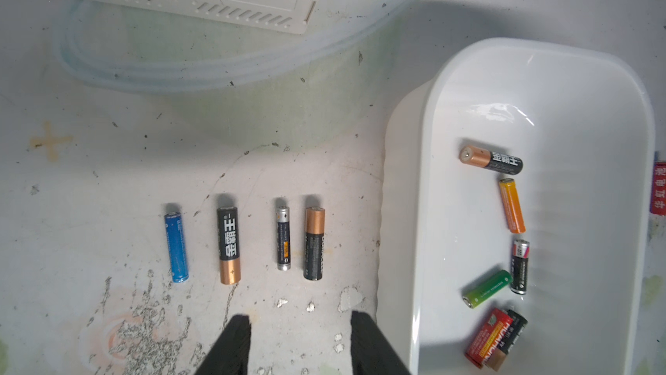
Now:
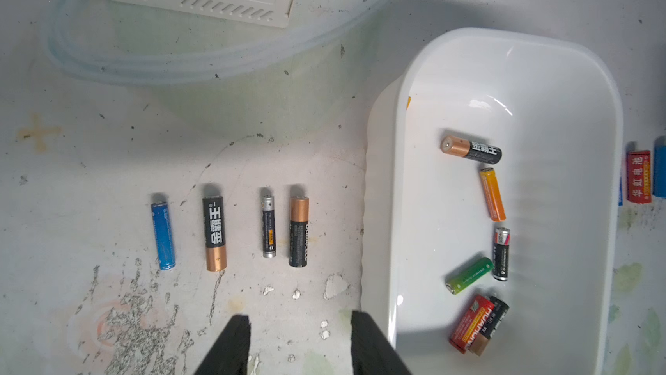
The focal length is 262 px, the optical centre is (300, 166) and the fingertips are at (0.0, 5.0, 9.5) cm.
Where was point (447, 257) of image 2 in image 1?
[465, 269]
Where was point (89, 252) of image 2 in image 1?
[100, 263]
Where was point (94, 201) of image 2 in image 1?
[106, 211]
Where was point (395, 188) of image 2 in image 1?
[421, 205]
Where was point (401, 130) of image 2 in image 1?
[427, 144]
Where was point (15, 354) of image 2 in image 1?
[25, 367]
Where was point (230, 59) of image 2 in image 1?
[246, 66]
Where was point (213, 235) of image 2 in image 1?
[227, 247]
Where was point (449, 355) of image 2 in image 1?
[465, 369]
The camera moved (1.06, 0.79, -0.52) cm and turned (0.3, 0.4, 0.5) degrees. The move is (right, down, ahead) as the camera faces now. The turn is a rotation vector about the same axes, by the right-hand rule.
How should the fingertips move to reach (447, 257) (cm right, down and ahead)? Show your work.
In image 1: (465, 269)
Lens distortion: small
Without the rotation = (465, 269) rotated by (-0.3, -0.4, -0.5) degrees = (464, 269)
Parallax in x = 464 - 447 = 17 px
Pixels from centre = 464 - 300 = 164 px
Depth = (focal length * move right - pixels from centre * move ahead) / parallax = (262 * 1.06 - 164 * (-0.52)) / 17 = (277.72 - (-85.28)) / 17 = 363 / 17 = 21.4 cm
Right of the camera: about 12.0 cm
Down from the camera: about 6.9 cm
Offset = (right, down, depth) - fingertips = (12.0, 6.9, 21.4) - (0.0, 5.0, 9.5) = (12.0, 1.9, 11.9) cm
If I closed now, would that point be between the fingertips? no
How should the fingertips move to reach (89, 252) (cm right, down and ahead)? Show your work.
In image 1: (100, 263)
Lens distortion: small
Without the rotation = (100, 263) rotated by (-0.3, -0.4, -0.5) degrees = (98, 267)
Parallax in y = 267 - 252 = 15 px
Pixels from centre = 267 - 166 = 101 px
Depth = (focal length * move down - pixels from centre * move ahead) / parallax = (262 * 0.79 - 101 * (-0.52)) / 15 = (206.98 - (-52.52)) / 15 = 259.5 / 15 = 17.3 cm
Right of the camera: about -13.9 cm
Down from the camera: about 5.2 cm
Offset = (right, down, depth) - fingertips = (-13.9, 5.2, 17.3) - (0.0, 5.0, 9.5) = (-13.9, 0.2, 7.8) cm
If I closed now, would that point be between the fingertips? no
